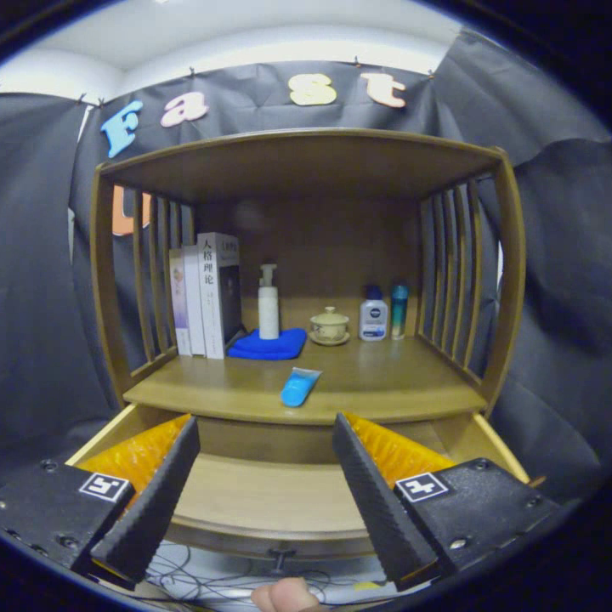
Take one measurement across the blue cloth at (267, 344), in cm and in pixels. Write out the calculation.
Actual size ≈ 14.0 cm
Endpoints: (233, 344), (303, 344)
Apparent size = 303 - 233 = 70 px
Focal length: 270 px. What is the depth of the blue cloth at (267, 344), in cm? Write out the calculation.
Depth = focal length · actual size / apparent size = 270 · 14.0 / 70 = 54.0 cm
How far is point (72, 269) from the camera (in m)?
0.91
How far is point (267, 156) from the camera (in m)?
0.32
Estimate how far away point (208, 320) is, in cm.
50.8
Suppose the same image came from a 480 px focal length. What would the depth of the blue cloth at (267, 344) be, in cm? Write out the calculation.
Depth = focal length · actual size / apparent size = 480 · 14.0 / 70 = 96.0 cm
